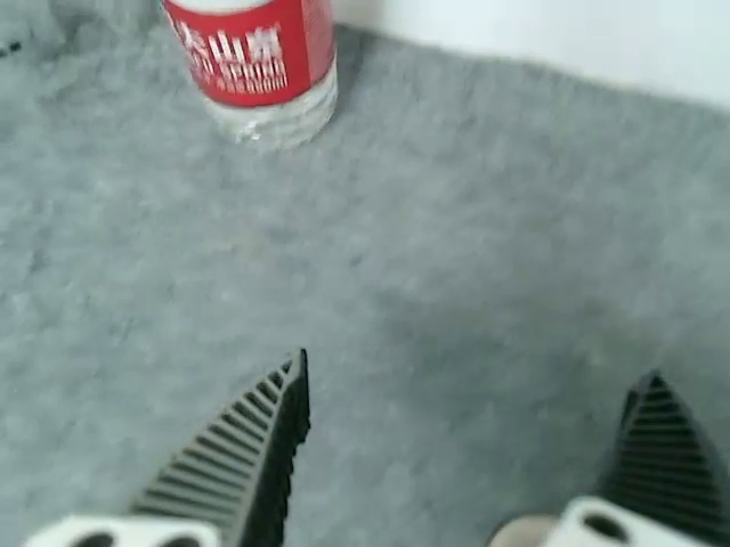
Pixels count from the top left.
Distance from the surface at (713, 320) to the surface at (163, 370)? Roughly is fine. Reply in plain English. The vector from the surface at (163, 370) to the surface at (713, 320) has a length of 21 cm.
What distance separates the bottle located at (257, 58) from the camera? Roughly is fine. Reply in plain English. The bottle located at (257, 58) is at a depth of 20 cm.
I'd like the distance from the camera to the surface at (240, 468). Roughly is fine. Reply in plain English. In this image, the depth of the surface at (240, 468) is roughly 9 cm.
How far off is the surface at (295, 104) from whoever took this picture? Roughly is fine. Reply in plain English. The estimated depth of the surface at (295, 104) from the camera is 22 cm.
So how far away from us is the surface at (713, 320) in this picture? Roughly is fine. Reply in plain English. Measured from the camera, the surface at (713, 320) is 20 cm away.
